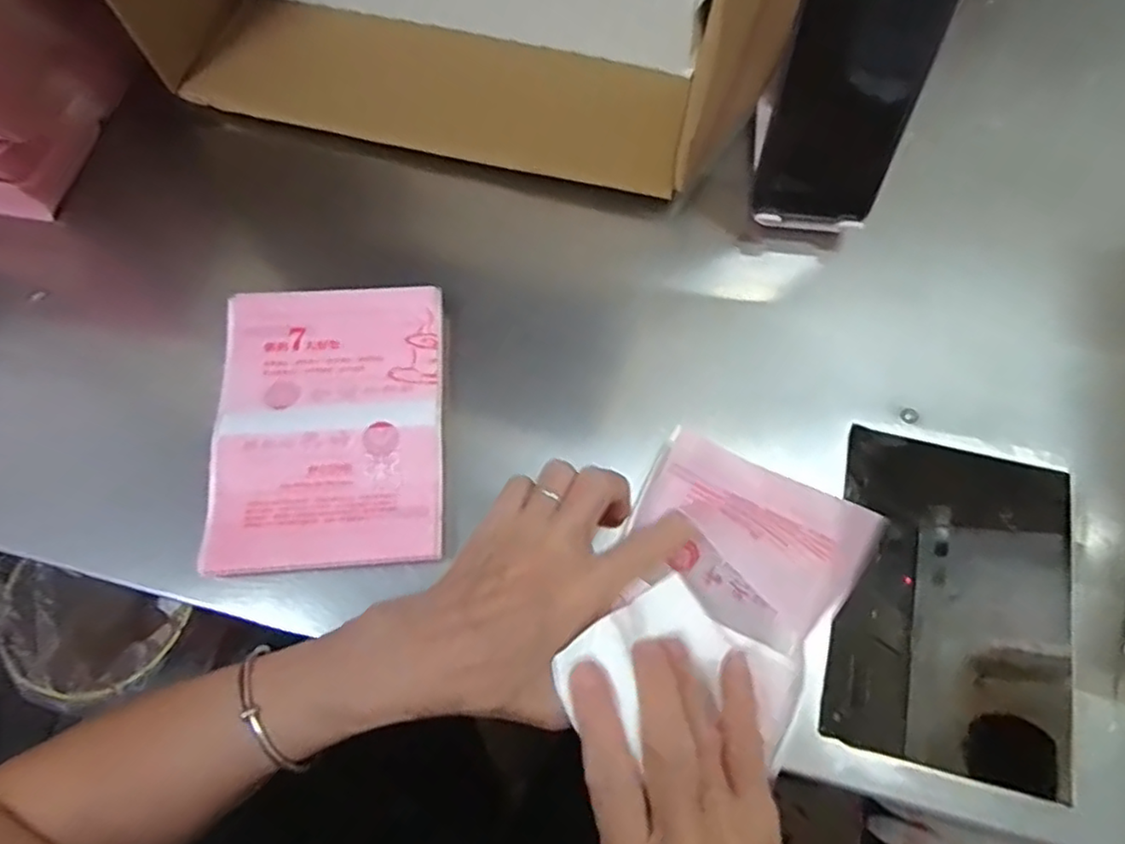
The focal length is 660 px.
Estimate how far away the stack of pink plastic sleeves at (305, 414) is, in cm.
37.3
